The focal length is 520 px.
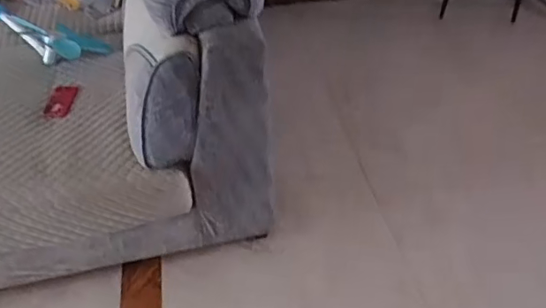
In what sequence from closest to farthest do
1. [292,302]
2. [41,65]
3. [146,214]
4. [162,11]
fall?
[162,11], [146,214], [292,302], [41,65]

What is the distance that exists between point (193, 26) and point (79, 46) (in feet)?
2.284

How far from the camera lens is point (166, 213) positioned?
153.4 cm

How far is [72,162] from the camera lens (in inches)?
57.36

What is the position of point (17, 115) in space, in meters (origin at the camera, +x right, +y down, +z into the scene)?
(-0.801, -0.120, 1.637)

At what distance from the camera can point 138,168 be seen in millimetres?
1437

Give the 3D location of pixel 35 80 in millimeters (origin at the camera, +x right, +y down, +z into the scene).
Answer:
(-802, -247, 1768)

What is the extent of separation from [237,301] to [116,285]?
385mm

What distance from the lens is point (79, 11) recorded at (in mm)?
2091

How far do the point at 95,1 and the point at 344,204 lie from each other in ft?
4.207

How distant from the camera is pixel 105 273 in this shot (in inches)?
64.87

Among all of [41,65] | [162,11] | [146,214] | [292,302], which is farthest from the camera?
[41,65]

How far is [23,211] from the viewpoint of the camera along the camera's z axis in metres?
1.383

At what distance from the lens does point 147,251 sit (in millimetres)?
1646

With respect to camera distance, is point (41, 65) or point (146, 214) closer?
point (146, 214)

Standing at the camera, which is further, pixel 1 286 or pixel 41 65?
pixel 41 65

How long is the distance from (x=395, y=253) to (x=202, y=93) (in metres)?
1.039

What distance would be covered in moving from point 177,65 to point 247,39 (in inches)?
7.11

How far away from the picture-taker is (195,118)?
137.0 centimetres

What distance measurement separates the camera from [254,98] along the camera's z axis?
139.5 cm

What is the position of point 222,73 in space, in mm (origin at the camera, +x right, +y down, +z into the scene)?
(-125, -199, 1288)

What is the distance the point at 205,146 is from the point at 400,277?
0.926 metres

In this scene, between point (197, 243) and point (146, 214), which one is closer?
point (146, 214)
